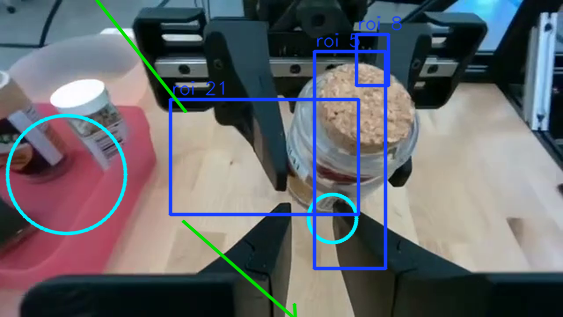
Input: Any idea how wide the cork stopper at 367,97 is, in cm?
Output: ~2.8 centimeters.
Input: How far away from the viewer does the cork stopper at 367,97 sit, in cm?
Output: ~8.3 centimeters.
